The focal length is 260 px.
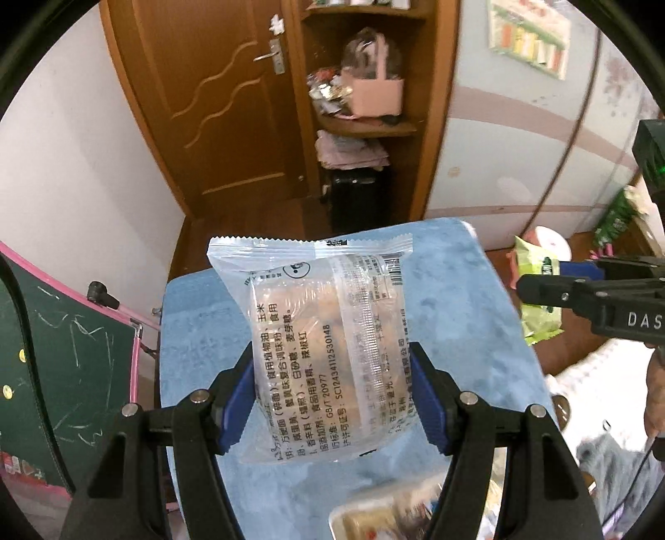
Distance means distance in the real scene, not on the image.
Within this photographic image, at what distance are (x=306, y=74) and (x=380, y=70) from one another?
0.51 m

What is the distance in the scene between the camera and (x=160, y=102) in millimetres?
825

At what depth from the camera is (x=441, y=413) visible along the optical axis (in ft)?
0.22

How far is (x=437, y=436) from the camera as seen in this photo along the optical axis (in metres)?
0.07

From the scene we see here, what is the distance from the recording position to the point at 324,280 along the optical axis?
0.10 metres

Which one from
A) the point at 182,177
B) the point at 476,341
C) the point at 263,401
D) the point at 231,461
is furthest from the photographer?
the point at 182,177

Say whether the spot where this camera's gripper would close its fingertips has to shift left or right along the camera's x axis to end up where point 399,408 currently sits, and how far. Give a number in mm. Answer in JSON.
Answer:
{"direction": "right", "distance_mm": 29}

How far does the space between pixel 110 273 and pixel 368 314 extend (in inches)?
43.84

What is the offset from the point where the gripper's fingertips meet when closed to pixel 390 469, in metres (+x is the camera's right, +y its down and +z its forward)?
(0.084, 0.228, 0.151)

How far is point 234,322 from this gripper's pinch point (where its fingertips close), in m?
0.33

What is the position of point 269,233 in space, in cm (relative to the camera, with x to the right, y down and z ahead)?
(-34.9, -27.4, 140.8)

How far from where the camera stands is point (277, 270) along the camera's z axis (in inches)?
3.97

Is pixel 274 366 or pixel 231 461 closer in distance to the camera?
pixel 274 366

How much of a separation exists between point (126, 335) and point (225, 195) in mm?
1145

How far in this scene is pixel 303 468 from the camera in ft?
0.95

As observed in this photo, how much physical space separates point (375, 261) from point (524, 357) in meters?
0.42

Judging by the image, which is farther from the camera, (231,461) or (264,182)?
(264,182)

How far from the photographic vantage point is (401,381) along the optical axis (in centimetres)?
9.8

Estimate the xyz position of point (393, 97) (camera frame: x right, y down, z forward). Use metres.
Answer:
(0.209, -0.611, 0.667)

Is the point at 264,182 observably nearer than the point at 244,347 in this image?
No

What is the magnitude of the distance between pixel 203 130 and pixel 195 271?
0.78 metres

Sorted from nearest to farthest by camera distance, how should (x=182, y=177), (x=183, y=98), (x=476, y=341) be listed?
1. (x=476, y=341)
2. (x=183, y=98)
3. (x=182, y=177)

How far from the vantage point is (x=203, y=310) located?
1.414 ft

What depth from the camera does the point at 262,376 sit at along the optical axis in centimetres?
8.8

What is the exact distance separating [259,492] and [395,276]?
14.66 inches

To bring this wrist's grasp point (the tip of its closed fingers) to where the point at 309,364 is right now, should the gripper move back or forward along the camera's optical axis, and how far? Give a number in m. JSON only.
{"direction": "back", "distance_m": 0.039}

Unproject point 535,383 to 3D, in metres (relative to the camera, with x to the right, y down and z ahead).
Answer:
(0.359, 0.177, 0.313)
